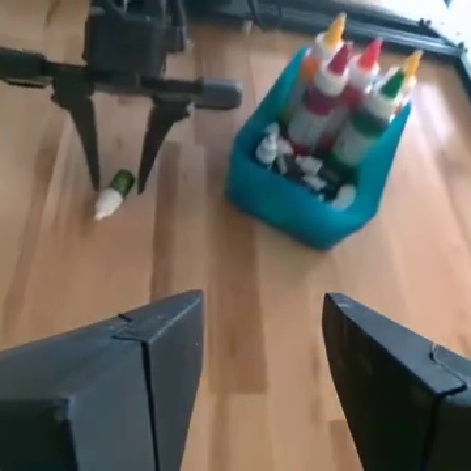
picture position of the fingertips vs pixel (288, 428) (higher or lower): higher
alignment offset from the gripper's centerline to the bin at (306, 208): right by 0.051 metres; down by 0.042 metres
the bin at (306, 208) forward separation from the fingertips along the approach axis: 0.230 metres
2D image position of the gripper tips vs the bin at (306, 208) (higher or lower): lower
